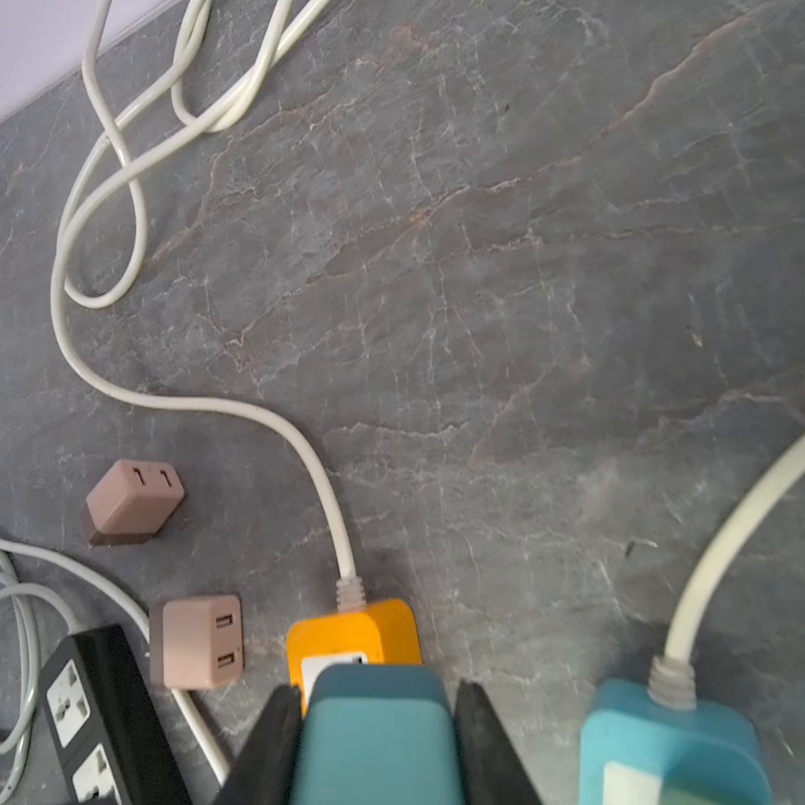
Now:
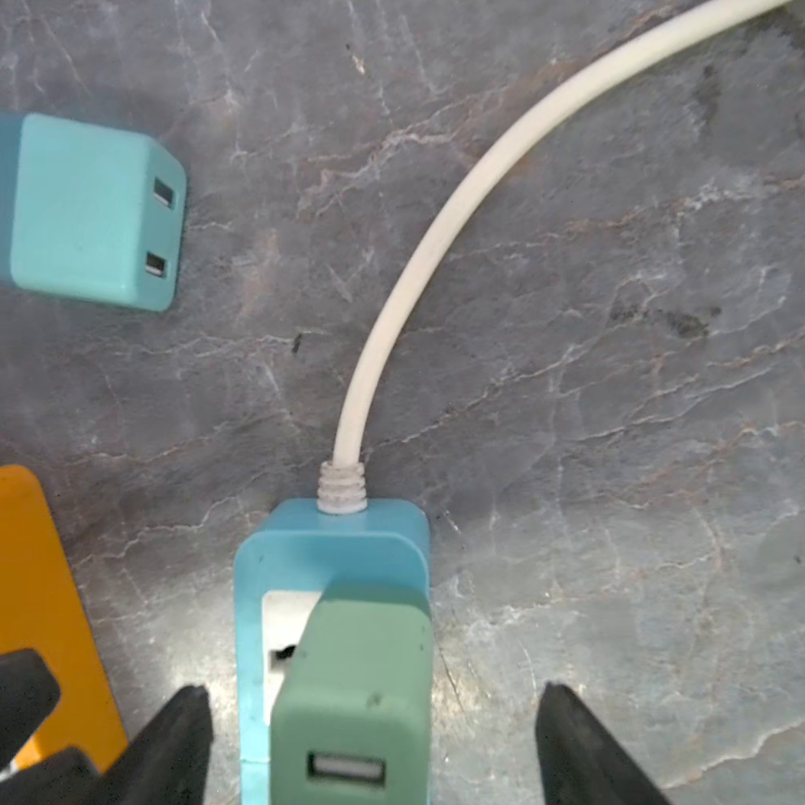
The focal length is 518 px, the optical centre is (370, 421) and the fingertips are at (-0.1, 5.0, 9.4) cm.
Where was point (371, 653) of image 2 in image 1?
out of view
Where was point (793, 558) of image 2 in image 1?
out of view
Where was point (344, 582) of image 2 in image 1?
[684, 775]
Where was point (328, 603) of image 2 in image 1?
[672, 793]
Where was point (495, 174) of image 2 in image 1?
out of view
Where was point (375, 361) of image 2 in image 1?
[708, 580]
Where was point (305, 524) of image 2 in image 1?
[641, 711]
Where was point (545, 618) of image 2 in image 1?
out of view
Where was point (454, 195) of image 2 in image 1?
[791, 449]
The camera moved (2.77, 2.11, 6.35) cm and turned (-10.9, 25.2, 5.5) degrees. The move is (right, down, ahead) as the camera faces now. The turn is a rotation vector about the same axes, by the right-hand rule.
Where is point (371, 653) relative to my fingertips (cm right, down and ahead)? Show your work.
Same point in image 1: out of view, so can't triangulate
Estimated depth ≈ 9.3 cm
Right of the camera ≈ 0.0 cm
Down from the camera ≈ 3.9 cm
From the fingertips = (right, down, depth) - fingertips = (0.0, 3.9, 9.3) - (-0.1, 5.0, 9.4) = (0.1, -1.1, -0.1) cm
Would closing now pinch that exact spot? maybe
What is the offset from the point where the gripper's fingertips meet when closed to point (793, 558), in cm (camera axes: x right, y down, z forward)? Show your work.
Same point in image 1: out of view, so can't triangulate
Estimated depth ≈ 14.3 cm
Right of the camera ≈ 11.7 cm
Down from the camera ≈ 3.6 cm
From the fingertips = (right, down, depth) - fingertips = (11.7, 3.6, 14.3) - (-0.1, 5.0, 9.4) = (11.8, -1.4, 4.9) cm
Would closing now pinch that exact spot? no
